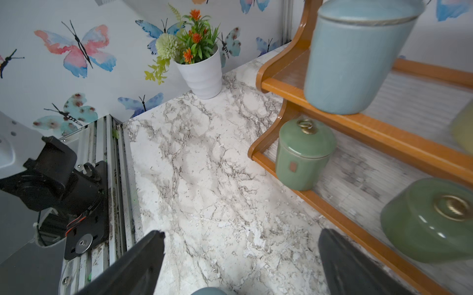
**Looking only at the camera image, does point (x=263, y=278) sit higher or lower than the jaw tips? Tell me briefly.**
Point (x=263, y=278) is lower in the camera image.

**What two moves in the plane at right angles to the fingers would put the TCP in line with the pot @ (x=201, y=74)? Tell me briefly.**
Go 101 mm to the left and 52 mm up.

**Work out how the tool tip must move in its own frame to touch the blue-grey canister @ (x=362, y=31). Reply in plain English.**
Estimate: 96 mm to the right, 106 mm up and 92 mm forward.

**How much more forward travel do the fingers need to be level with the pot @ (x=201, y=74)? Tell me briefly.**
409 mm forward.

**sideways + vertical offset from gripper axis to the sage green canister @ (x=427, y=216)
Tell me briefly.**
It's 194 mm to the right and 48 mm down.

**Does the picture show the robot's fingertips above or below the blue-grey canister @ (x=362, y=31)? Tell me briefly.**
The robot's fingertips appear below the blue-grey canister @ (x=362, y=31) in the picture.

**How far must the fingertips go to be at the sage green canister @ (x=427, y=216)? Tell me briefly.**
About 209 mm.

